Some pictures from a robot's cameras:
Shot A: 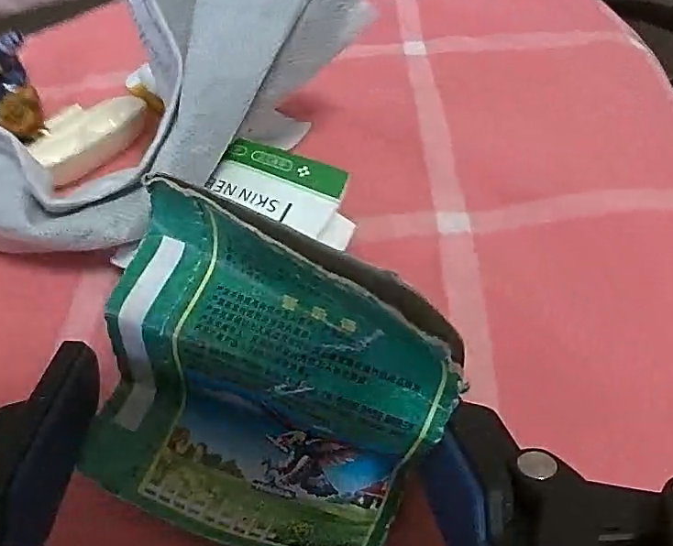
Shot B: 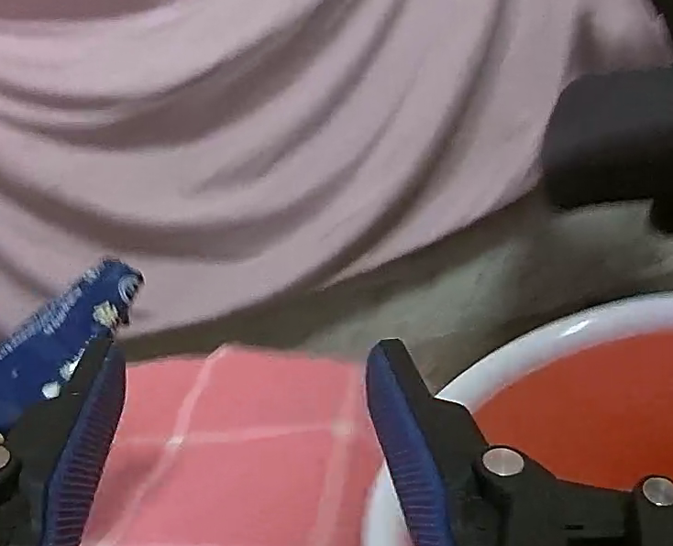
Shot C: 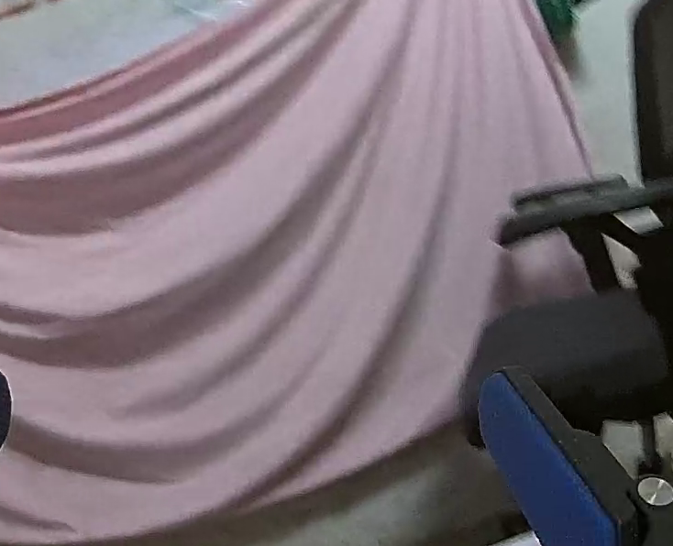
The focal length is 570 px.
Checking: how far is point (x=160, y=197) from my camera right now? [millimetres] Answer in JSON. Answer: {"answer_mm": 1070}
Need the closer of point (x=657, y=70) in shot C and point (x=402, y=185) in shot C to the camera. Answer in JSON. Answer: {"answer": "point (x=657, y=70) in shot C"}
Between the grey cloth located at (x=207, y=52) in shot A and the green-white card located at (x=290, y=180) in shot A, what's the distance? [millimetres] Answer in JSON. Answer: {"answer_mm": 39}
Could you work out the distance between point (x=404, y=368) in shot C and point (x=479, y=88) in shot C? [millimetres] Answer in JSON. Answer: {"answer_mm": 587}
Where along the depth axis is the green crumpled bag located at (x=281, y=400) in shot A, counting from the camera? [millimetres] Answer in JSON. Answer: {"answer_mm": 91}
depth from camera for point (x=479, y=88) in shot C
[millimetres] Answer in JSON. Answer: {"answer_mm": 1104}
